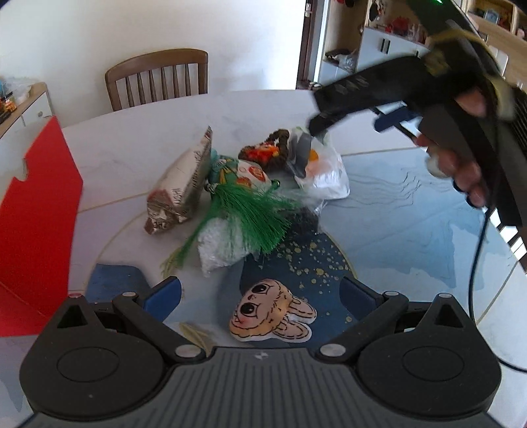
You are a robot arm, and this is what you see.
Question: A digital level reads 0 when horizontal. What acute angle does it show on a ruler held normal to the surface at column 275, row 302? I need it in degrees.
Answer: 81

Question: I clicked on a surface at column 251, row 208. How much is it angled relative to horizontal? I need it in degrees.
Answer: 14

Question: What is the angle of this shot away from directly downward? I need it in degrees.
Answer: 43

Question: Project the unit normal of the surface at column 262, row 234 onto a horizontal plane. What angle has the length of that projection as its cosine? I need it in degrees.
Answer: 55

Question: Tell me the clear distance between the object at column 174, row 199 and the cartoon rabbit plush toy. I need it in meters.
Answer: 0.082

